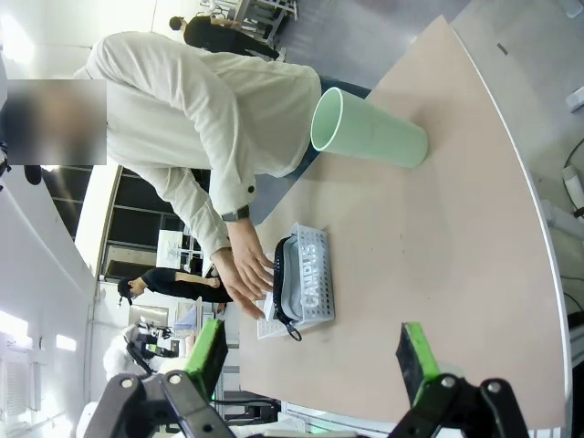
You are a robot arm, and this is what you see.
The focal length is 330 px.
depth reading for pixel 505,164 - 30 centimetres
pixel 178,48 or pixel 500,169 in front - Pixel 500,169
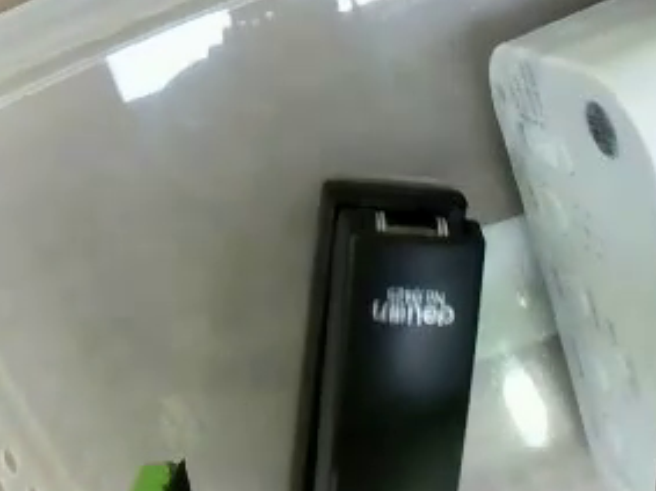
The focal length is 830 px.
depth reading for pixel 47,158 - 18 centimetres
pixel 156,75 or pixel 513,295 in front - Pixel 156,75
